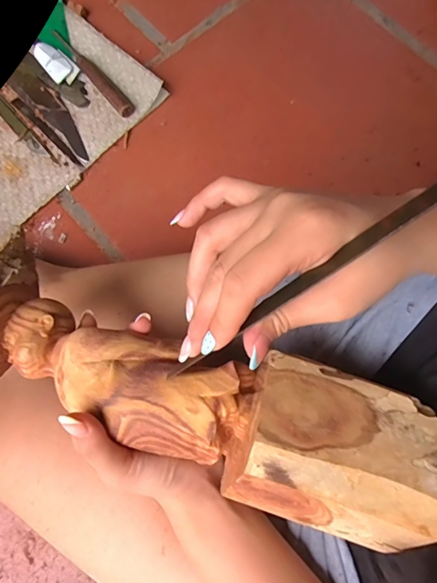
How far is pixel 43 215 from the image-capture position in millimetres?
527

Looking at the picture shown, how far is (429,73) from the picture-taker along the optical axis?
569 millimetres

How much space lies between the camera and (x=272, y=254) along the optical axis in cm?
18.6

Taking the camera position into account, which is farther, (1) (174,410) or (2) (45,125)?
(2) (45,125)

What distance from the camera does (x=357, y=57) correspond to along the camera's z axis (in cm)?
57.7

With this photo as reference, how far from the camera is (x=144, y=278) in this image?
373 mm

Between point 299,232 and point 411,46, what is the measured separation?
1.871 ft

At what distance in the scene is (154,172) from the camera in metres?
0.530

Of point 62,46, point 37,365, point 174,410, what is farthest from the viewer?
point 62,46

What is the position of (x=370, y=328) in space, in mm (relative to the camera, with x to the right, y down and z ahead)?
(118, 28, 315)

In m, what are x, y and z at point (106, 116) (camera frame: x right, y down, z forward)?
(-0.153, -0.240, 0.558)

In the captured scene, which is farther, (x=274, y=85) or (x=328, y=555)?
(x=274, y=85)

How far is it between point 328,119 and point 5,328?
489mm

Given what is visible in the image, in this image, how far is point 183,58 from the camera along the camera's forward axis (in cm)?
58.3

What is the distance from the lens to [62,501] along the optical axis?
0.281 meters

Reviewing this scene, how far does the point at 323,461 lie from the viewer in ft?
0.713

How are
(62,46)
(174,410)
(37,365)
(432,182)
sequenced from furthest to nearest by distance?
(62,46) > (432,182) > (37,365) > (174,410)

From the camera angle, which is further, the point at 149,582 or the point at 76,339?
the point at 149,582

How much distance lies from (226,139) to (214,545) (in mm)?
470

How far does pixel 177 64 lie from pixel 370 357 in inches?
19.34

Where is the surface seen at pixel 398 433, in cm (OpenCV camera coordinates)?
(10.4, 8.2, 23.6)

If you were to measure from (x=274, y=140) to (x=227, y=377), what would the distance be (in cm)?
41.4

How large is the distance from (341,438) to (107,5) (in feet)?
2.254
